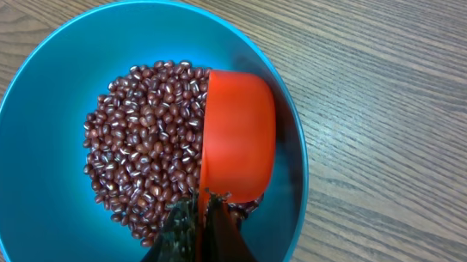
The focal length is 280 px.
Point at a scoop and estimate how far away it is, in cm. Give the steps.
Pixel: (240, 112)
Endpoints: (234, 202), (244, 73)
Span in pixels = sqrt((244 - 234)**2 + (202 - 73)**2) = 129 px
Physical span ~ 5.7 cm
Distance from the camera = focal length * physical span / span in pixels = 280 * 5.7 / 129 = 12.4 cm
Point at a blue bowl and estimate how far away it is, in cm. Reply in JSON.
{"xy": [55, 228], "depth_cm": 16.7}
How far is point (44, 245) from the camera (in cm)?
15.7
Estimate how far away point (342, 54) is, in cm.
21.4
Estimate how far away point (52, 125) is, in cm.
17.9
